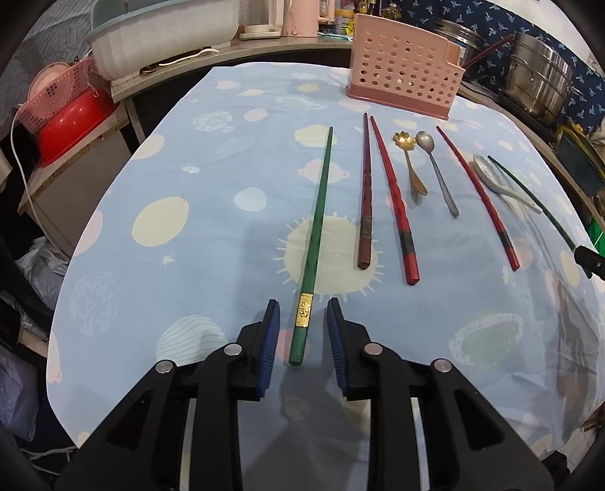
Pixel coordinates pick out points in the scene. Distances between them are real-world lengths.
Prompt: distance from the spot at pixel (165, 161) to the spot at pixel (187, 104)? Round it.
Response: ~16 cm

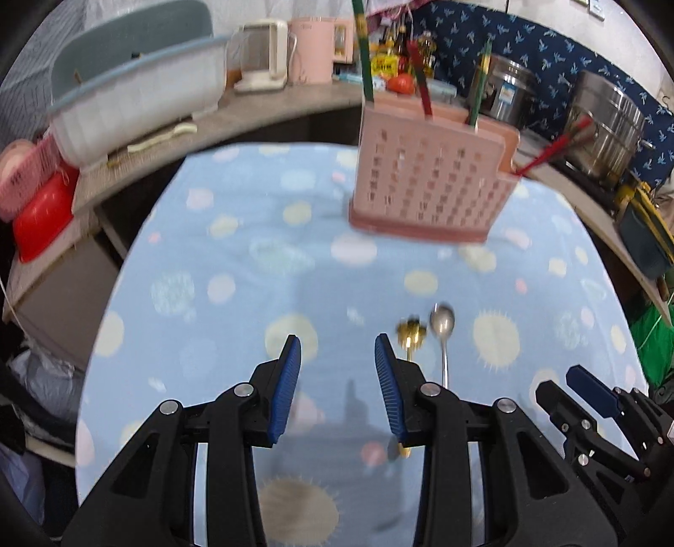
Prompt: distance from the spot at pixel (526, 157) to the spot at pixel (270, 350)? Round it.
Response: ~75 cm

